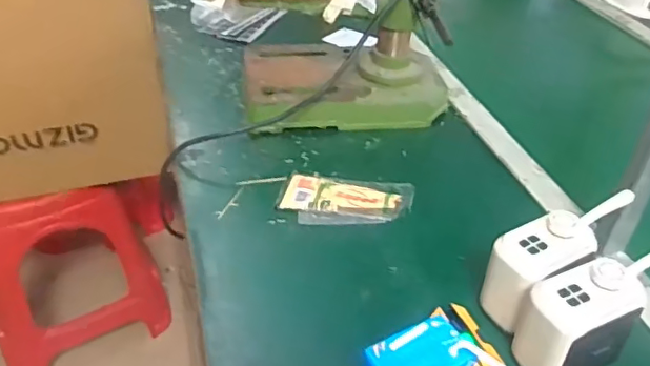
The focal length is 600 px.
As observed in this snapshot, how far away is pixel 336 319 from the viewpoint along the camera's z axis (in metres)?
0.561

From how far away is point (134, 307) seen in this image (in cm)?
144.8

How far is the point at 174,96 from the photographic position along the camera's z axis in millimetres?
872

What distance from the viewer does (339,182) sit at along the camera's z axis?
0.707 metres

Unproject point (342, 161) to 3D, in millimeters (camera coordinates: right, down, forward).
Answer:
(22, -27, 753)

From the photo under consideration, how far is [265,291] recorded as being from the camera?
58.6 centimetres

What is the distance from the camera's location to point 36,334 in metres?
1.378

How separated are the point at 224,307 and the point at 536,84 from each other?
1365mm

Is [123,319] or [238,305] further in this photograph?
[123,319]

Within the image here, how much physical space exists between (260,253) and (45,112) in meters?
1.175

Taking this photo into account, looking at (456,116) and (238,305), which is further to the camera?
(456,116)

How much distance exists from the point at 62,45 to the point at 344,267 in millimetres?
1208

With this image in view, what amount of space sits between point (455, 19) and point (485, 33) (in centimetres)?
11.2

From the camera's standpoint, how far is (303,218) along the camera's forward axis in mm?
657

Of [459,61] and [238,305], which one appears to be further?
[459,61]

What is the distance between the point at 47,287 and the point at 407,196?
51.23 inches

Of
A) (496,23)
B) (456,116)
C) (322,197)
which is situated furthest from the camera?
(496,23)

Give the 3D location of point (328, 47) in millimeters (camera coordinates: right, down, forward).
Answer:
(6, -209, 929)

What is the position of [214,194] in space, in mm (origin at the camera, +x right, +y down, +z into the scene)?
(-126, 13, 685)

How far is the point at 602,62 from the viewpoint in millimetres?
1445

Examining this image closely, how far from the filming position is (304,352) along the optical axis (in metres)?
0.532

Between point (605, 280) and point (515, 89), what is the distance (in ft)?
4.521

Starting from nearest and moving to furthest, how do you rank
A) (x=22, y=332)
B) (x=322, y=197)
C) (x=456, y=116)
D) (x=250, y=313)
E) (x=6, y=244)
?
(x=250, y=313) < (x=322, y=197) < (x=456, y=116) < (x=6, y=244) < (x=22, y=332)
